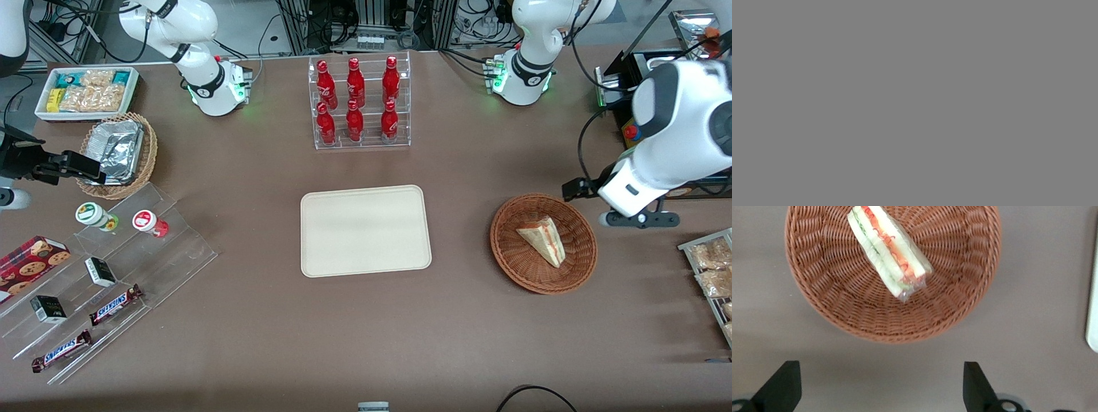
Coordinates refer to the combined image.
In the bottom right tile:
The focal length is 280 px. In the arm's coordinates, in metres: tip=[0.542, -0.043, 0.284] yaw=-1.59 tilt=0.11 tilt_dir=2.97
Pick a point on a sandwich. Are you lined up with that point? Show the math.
Sandwich: at (888, 254)
Where the gripper would land: (895, 285)
Gap right in the image: about -0.009 m
Gap up in the image: about 0.033 m
Image right, in the arm's axes = (cos(yaw), sin(yaw)) = (cos(-1.59), sin(-1.59)) = (-0.019, -1.000)
Image up, in the arm's axes = (-sin(yaw), cos(yaw)) = (1.000, -0.019)
Move = gap right * image right + gap up * image up = -0.009 * (-0.019, -1.000) + 0.033 * (1.000, -0.019) = (0.033, 0.008) m
Target = tip + move = (0.542, -0.043) + (0.033, 0.008) = (0.575, -0.035) m
Length of the move = sqrt(0.033^2 + 0.008^2) = 0.034 m
Lined up (within 0.02 m)? 0.034 >= 0.02, so no
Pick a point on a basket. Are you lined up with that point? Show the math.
Basket: at (949, 216)
Where the gripper would land: (895, 285)
Gap right in the image: about 0.076 m
Gap up in the image: about 0.070 m
Image right, in the arm's axes = (cos(yaw), sin(yaw)) = (cos(-1.59), sin(-1.59)) = (-0.019, -1.000)
Image up, in the arm's axes = (-sin(yaw), cos(yaw)) = (1.000, -0.019)
Move = gap right * image right + gap up * image up = 0.076 * (-0.019, -1.000) + 0.070 * (1.000, -0.019) = (0.069, -0.077) m
Target = tip + move = (0.542, -0.043) + (0.069, -0.077) = (0.611, -0.120) m
Length of the move = sqrt(0.069^2 + (-0.077)^2) = 0.103 m
Lined up (within 0.02 m)? 0.103 >= 0.02, so no
